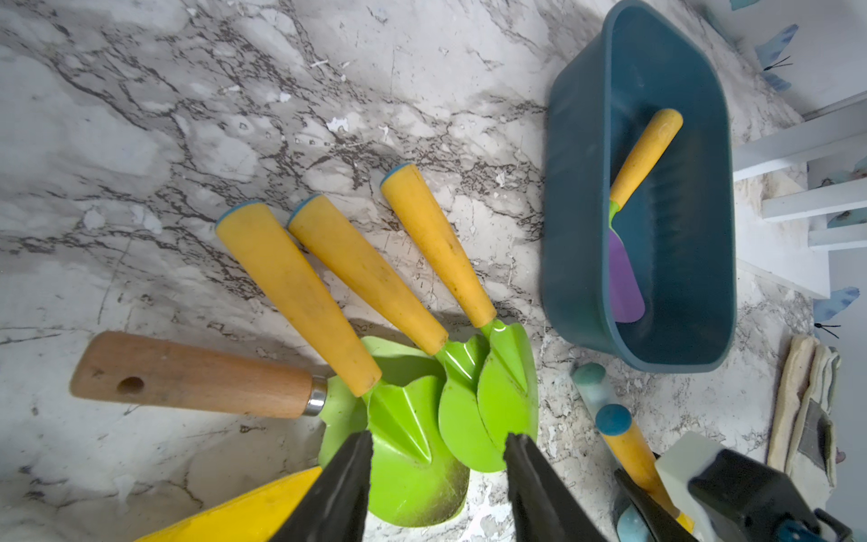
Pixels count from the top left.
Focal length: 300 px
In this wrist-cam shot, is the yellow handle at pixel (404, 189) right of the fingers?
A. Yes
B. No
B
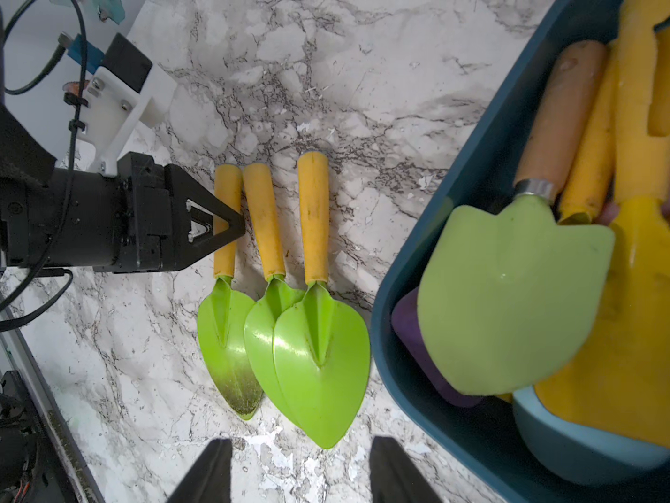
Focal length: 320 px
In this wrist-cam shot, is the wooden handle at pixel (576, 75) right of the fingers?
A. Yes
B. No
A
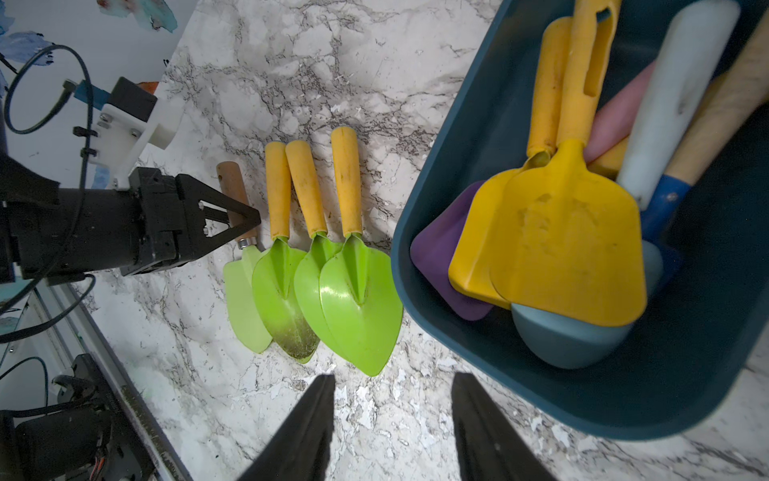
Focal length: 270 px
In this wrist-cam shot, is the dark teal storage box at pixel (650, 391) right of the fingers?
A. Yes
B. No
A
